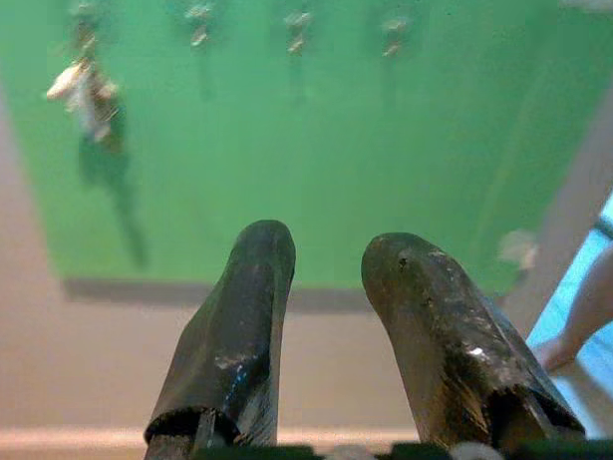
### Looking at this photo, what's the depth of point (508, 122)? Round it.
Depth: 42 centimeters.

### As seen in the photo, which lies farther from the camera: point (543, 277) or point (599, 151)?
My answer is point (543, 277).

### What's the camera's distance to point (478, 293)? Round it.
Maybe 7 centimeters.

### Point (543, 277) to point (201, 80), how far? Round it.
roughly 50 centimeters

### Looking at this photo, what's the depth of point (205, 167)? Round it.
Point (205, 167) sits about 42 centimeters away.

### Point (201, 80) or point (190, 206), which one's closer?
Point (201, 80) is in front.

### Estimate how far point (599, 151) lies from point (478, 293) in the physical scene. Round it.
Approximately 49 centimeters.

